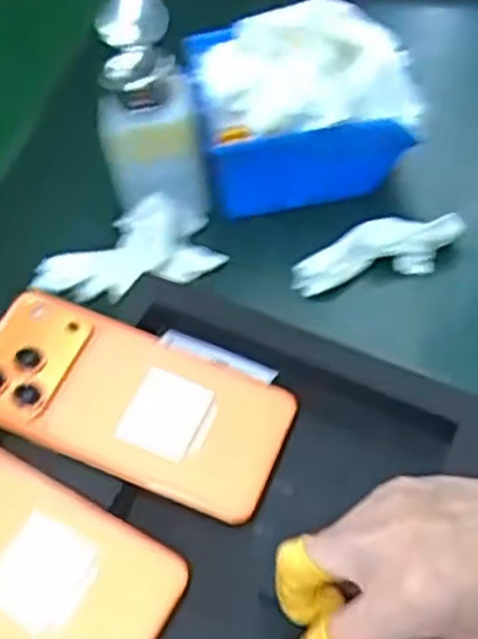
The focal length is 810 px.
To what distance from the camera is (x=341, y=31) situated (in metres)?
0.512

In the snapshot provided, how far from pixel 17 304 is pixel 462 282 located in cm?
25.9

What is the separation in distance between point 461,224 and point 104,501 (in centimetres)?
26.1

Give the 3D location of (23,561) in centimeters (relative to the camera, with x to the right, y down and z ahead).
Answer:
(-9.7, 10.9, 37.0)

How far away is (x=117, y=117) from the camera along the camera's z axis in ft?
1.561

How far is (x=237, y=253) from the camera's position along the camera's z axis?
1.669ft

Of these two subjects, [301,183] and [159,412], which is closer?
[159,412]

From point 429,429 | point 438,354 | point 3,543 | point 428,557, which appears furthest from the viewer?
point 438,354

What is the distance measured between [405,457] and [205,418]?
0.340ft

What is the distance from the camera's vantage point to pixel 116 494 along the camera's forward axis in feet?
1.281

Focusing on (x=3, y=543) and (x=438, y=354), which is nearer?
(x=3, y=543)

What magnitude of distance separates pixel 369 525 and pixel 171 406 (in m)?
0.132

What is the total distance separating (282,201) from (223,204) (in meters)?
0.039

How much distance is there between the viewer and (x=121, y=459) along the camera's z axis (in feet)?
1.311

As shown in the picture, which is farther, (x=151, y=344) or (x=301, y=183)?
(x=301, y=183)

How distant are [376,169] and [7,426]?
0.882ft

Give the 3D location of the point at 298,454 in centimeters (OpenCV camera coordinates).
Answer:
(3.0, 6.8, 40.8)

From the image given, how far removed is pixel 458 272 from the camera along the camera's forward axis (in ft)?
1.615

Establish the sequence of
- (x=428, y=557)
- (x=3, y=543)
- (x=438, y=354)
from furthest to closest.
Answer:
(x=438, y=354) > (x=3, y=543) > (x=428, y=557)

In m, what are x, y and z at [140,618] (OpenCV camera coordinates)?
(-0.044, 0.134, 0.363)

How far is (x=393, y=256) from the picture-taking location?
48.8 centimetres

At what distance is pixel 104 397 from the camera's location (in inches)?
16.38

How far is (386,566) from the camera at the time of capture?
1.020 feet
